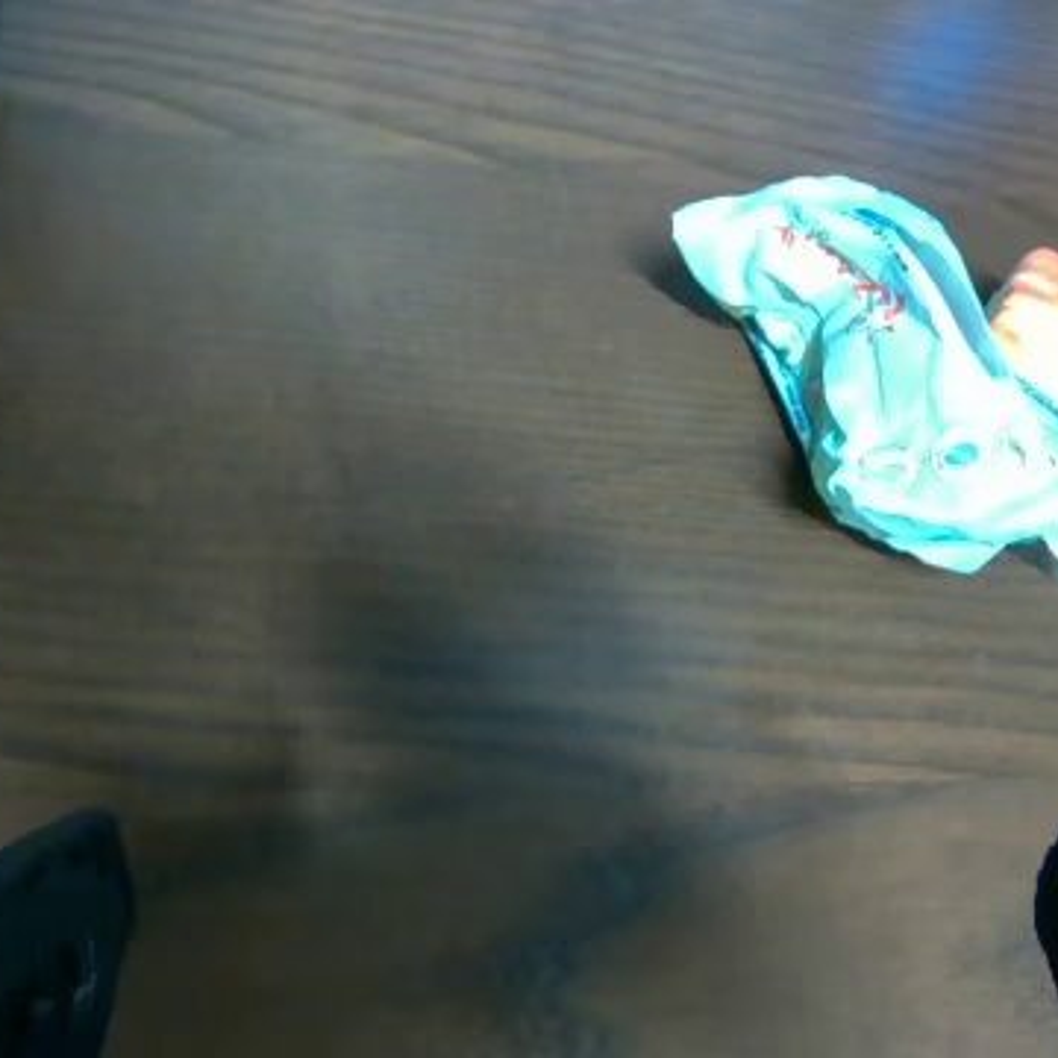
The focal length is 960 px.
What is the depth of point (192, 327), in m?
0.224
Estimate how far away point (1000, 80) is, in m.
0.344
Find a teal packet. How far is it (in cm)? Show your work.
Pixel: (824, 263)
Edges: (779, 183), (994, 554)
Apparent size = √((994 − 779)² + (554 − 183)²) = 429 px
Actual size ≈ 10.3 cm
Distance from the camera = focal length × actual size ÷ apparent size = 960 × 10.3 ÷ 429 = 23.0 cm
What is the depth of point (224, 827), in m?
0.172
